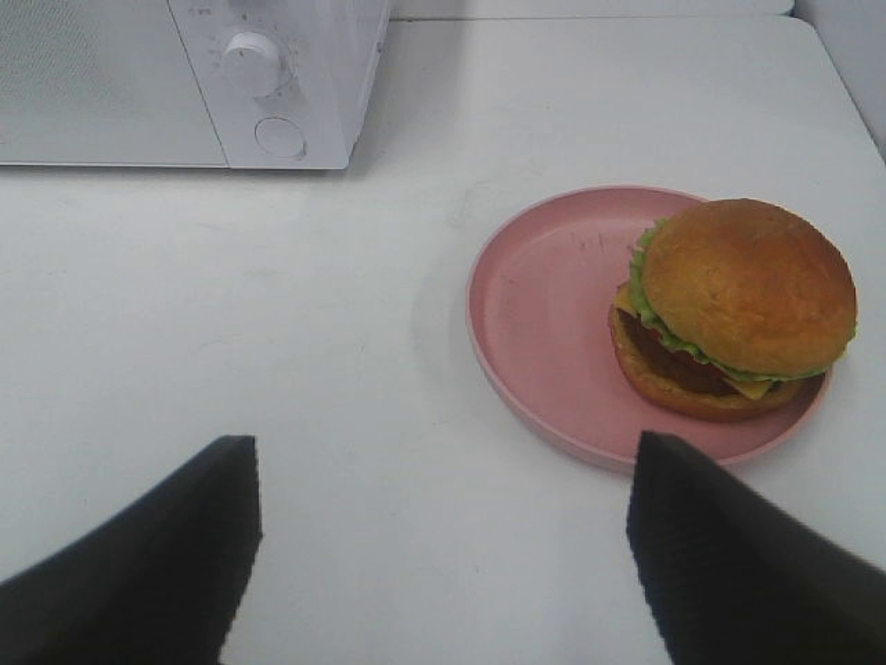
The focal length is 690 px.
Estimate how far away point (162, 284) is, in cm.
48.1
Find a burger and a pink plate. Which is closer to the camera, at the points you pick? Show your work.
Burger: pixel (734, 311), depth ≈ 32.3 cm
Pink plate: pixel (546, 276), depth ≈ 45.7 cm
Depths: 32.3 < 45.7
Answer: burger
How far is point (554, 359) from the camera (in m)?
0.418
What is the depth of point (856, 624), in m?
0.065
